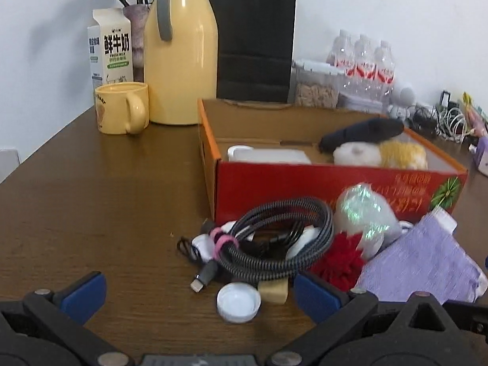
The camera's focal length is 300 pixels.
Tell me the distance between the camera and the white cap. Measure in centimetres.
19.2 cm

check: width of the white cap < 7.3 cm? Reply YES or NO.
YES

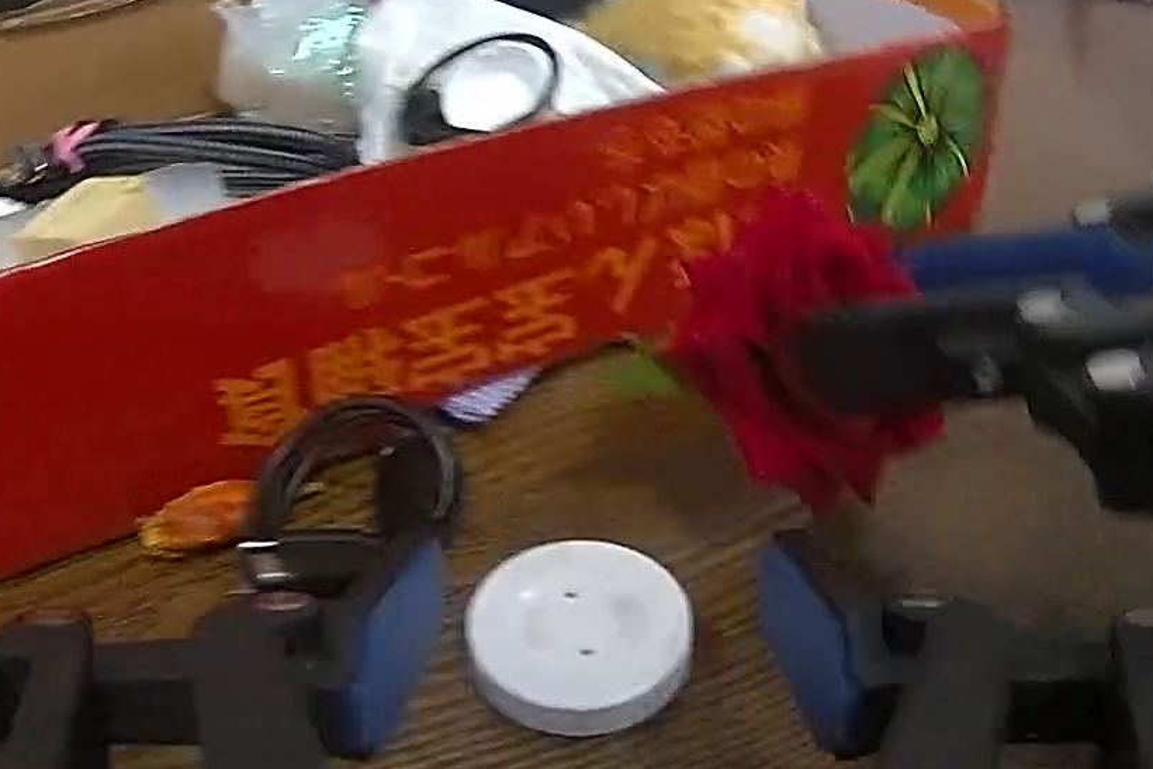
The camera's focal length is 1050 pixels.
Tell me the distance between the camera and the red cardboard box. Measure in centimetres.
21.8 cm

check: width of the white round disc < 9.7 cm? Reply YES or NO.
YES

